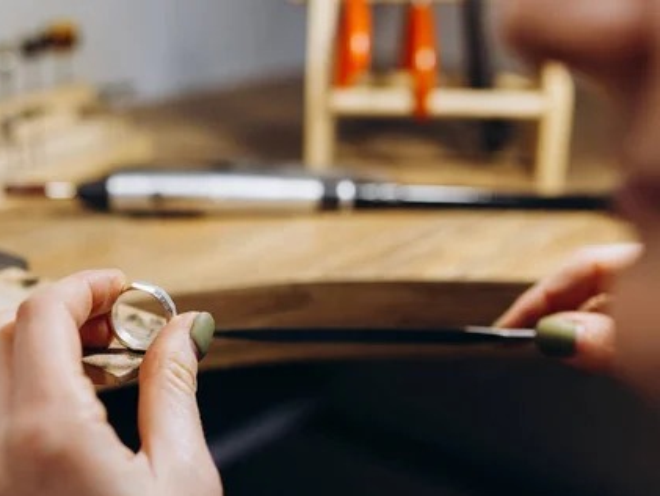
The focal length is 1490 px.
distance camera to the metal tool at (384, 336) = 52.2 cm
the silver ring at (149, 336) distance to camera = 47.9 cm
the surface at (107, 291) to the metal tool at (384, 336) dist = 12.1 cm
